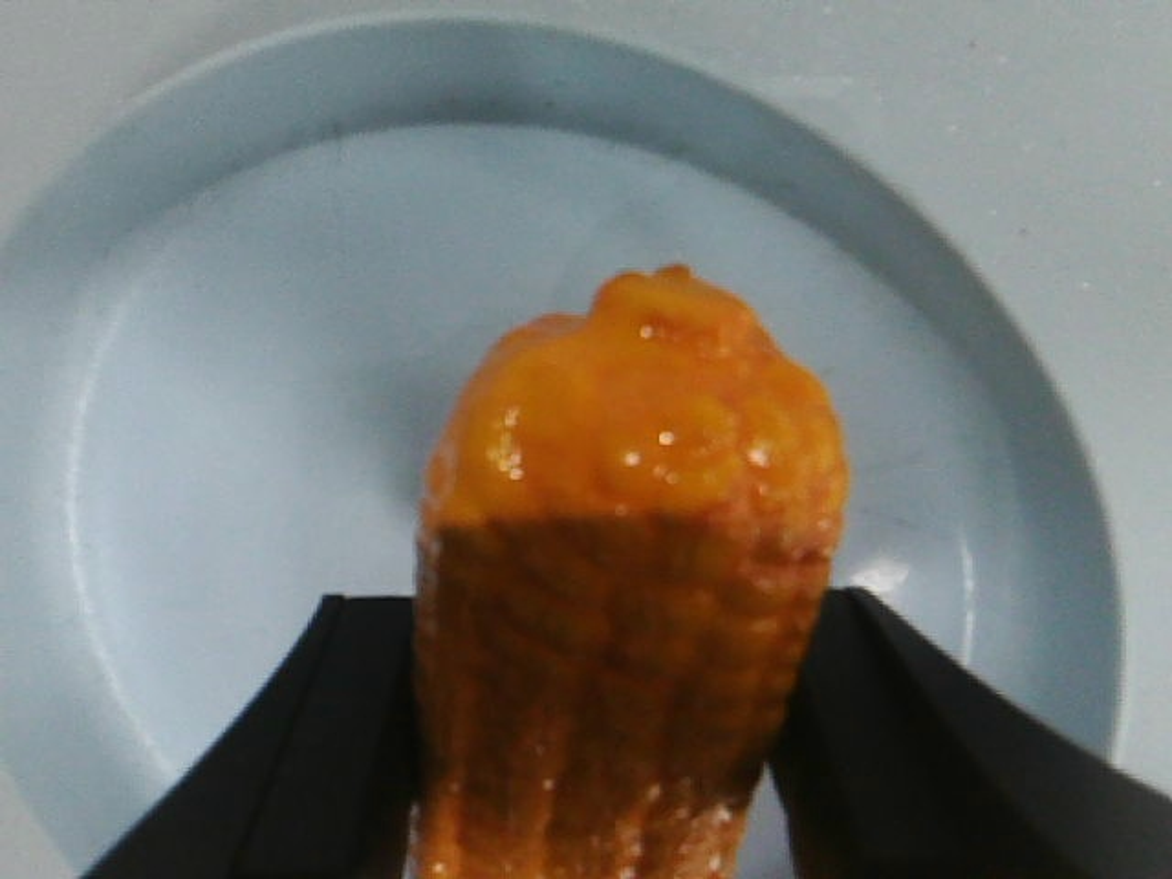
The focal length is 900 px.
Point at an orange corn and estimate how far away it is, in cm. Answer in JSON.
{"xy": [632, 522], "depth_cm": 8.1}
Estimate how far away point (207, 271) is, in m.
0.147
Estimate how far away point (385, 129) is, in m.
0.134
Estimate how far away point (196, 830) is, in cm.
7.5
